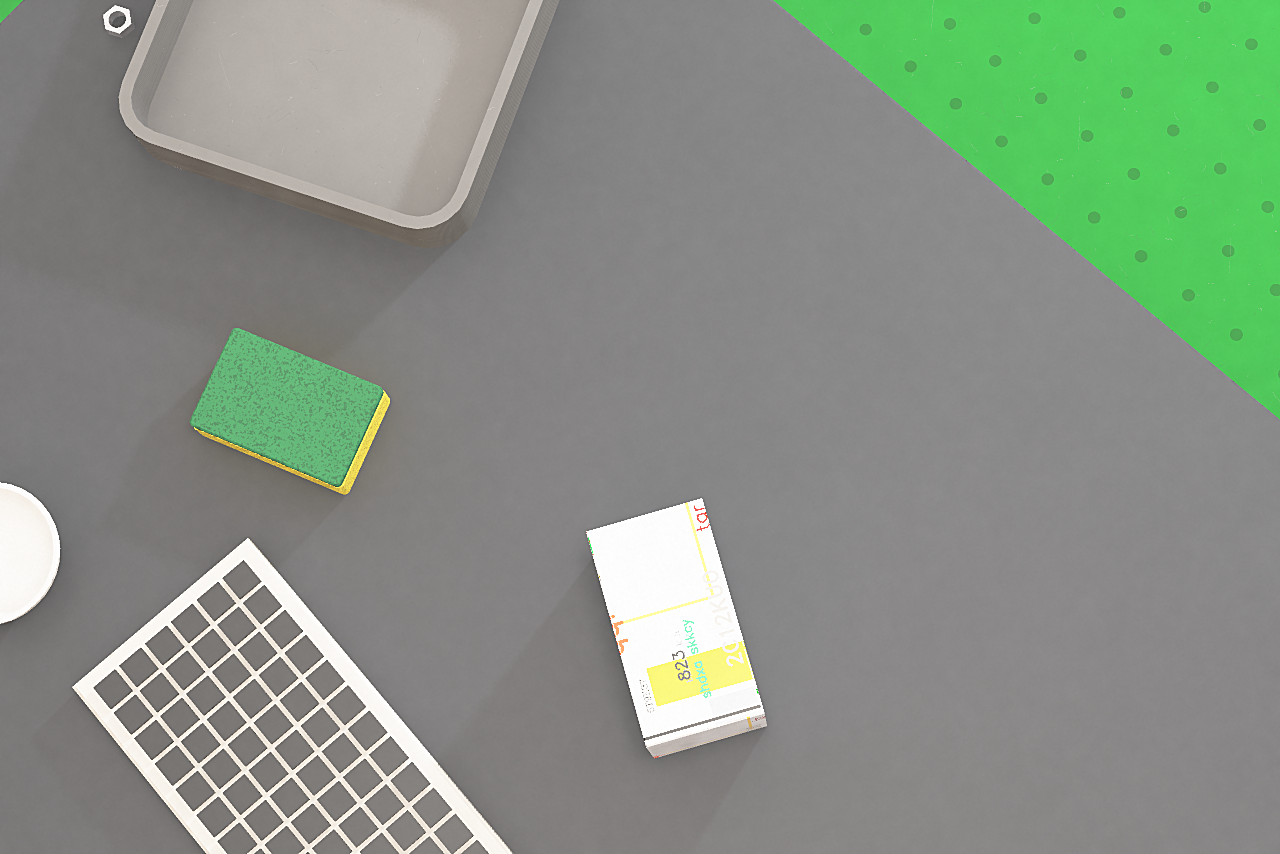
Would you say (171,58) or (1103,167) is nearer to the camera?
(171,58)

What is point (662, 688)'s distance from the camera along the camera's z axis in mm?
1383

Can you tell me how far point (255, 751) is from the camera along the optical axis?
56.84 inches

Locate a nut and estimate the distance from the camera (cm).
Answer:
(115, 14), 155.8 cm

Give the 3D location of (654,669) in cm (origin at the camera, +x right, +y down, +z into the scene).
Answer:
(0.8, 13.1, 138.6)

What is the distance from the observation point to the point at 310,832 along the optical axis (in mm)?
1432

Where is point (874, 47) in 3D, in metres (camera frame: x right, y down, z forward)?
(0.226, -0.366, 2.477)

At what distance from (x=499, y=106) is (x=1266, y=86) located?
117.6cm

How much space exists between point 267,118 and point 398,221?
122 millimetres

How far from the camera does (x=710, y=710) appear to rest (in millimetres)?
1379

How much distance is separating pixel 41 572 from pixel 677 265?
0.409m

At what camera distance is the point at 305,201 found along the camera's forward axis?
4.937 ft

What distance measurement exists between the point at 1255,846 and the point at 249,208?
2.247ft

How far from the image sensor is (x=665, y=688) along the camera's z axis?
1.383 m

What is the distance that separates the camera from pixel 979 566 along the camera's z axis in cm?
145.5

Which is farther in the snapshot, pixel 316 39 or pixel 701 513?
pixel 316 39

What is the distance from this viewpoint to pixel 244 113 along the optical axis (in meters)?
1.540

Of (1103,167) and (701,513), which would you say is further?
(1103,167)
